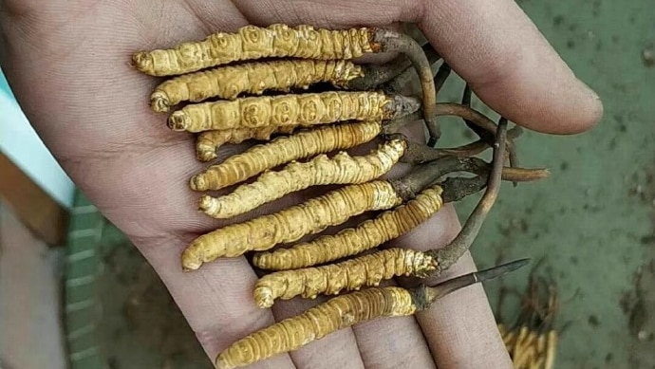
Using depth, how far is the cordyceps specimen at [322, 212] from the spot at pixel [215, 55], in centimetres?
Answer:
Around 4.6 centimetres, point to point.
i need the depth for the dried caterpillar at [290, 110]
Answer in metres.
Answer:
About 0.317 metres.
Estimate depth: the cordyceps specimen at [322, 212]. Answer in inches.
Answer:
Its depth is about 12.7 inches.
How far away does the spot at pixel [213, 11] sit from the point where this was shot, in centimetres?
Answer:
32.7 centimetres or so.
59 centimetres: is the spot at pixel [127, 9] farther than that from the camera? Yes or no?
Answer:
no
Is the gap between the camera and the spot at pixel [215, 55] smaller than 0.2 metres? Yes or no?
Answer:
no
